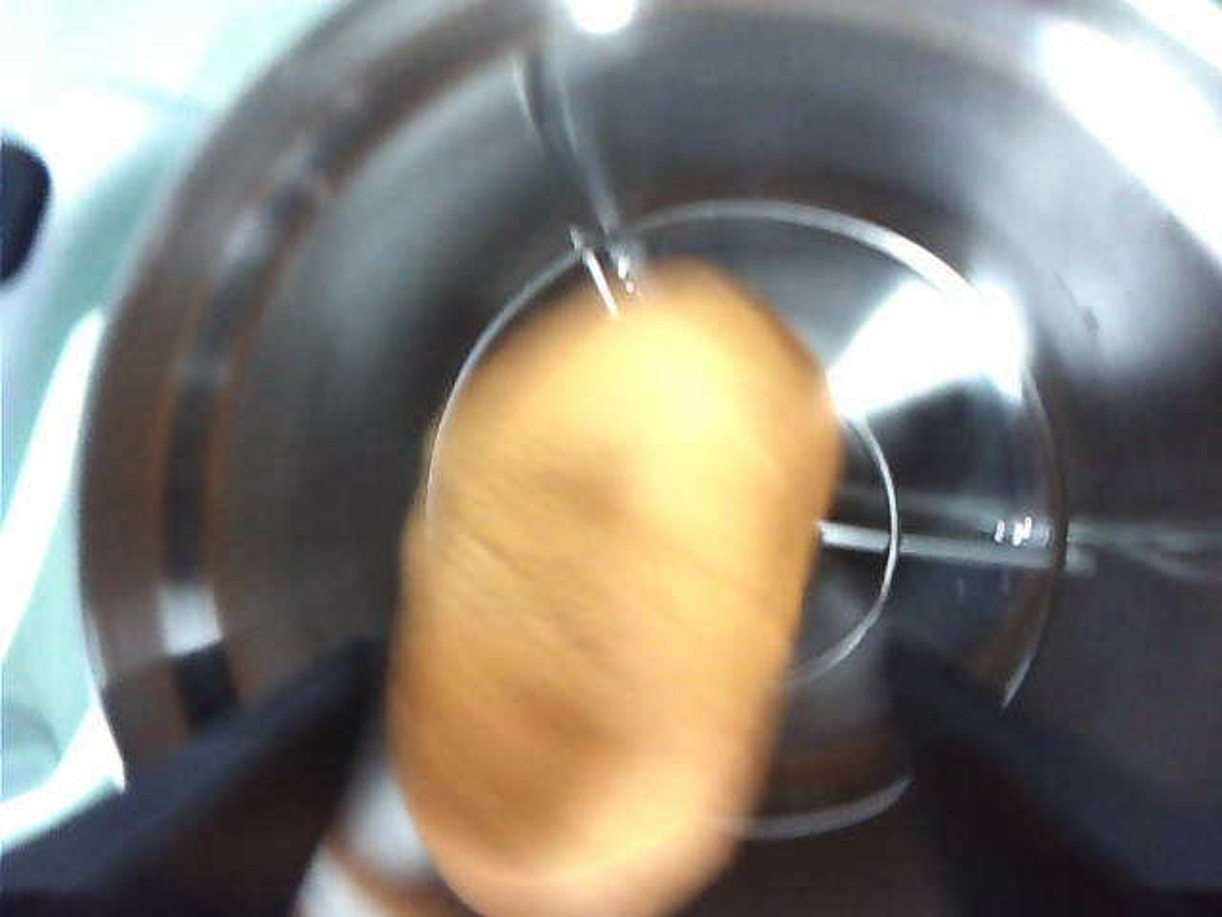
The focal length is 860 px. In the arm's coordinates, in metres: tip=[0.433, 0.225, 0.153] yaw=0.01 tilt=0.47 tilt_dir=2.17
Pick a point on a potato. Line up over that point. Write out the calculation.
Potato: at (608, 545)
Spot straight below the gripper: (633, 662)
Gap right in the image ≈ 0.003 m
Gap up in the image ≈ 0.019 m
Image right, in the arm's axes = (cos(yaw), sin(yaw)) = (cos(0.01), sin(0.01)) = (1.000, 0.010)
Image up, in the arm's axes = (-sin(yaw), cos(yaw)) = (-0.010, 1.000)
Move = gap right * image right + gap up * image up = 0.003 * (1.000, 0.010) + 0.019 * (-0.010, 1.000) = (0.003, 0.019) m
Target = tip + move = (0.433, 0.225) + (0.003, 0.019) = (0.436, 0.244) m
Distance to move = sqrt(0.003^2 + 0.019^2) = 0.019 m
Lined up before moving (within 0.02 m)? 0.019 < 0.02, so yes
